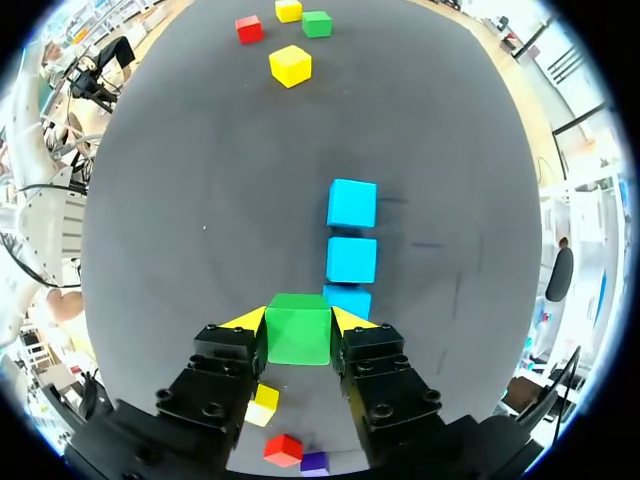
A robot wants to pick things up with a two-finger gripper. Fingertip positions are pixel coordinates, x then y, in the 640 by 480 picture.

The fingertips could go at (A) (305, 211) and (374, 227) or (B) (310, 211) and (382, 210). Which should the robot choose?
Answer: B

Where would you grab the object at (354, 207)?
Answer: [[315, 204], [380, 213]]

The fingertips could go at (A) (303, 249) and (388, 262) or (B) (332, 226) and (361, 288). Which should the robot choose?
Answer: A

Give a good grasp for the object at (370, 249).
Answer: [[312, 257], [380, 259]]

